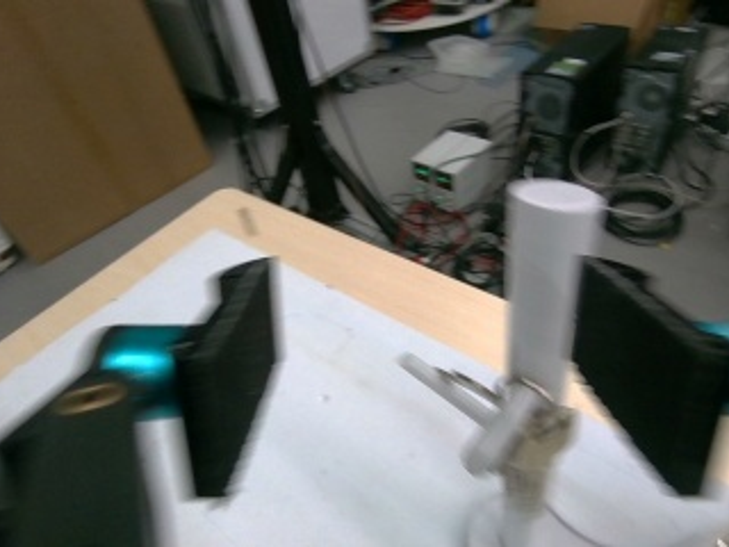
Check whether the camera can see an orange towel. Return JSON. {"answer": false}
